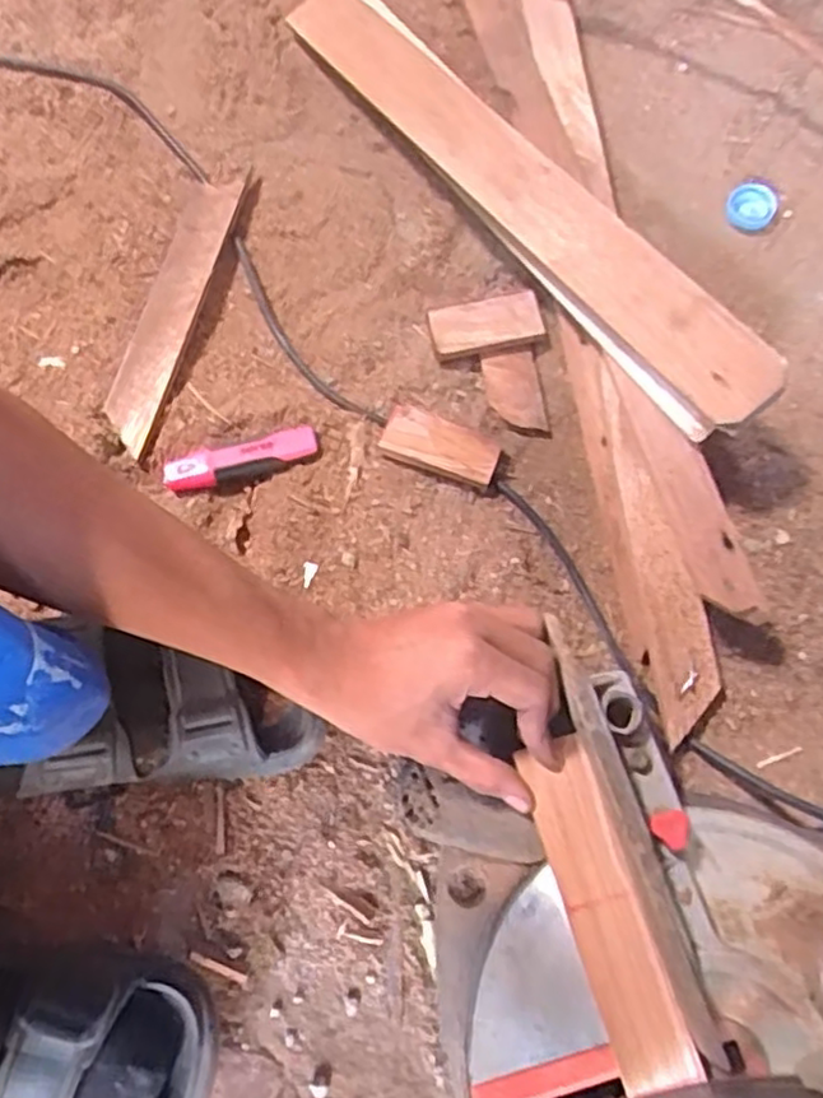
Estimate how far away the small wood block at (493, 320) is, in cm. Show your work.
Edge pixels: (430, 337), (540, 313)
True size: about 7.9 cm
Apparent size = sqrt((540 - 430)^2 + (337 - 313)^2) = 113 px
Focal length: about 780 px
Distance from the camera = focal length * true size / apparent size = 780 * 7.9 / 113 = 54.5 cm
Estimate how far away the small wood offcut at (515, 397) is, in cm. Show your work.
Edge pixels: (512, 350), (529, 434)
True size: about 5.8 cm
Apparent size = sqrt((529 - 512)^2 + (434 - 350)^2) = 86 px
Distance from the camera = focal length * true size / apparent size = 780 * 5.8 / 86 = 52.6 cm
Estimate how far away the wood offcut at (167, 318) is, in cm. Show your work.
Edge pixels: (239, 176), (129, 457)
True size: about 22.0 cm
Apparent size = sqrt((239 - 129)^2 + (457 - 176)^2) = 302 px
Distance from the camera = focal length * true size / apparent size = 780 * 22.0 / 302 = 56.8 cm
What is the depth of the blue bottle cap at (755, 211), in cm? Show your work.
Edge pixels: (724, 208), (779, 207)
True size: about 3.9 cm
Apparent size = sqrt((779 - 724)^2 + (208 - 207)^2) = 55 px
Distance from the camera = focal length * true size / apparent size = 780 * 3.9 / 55 = 55.3 cm
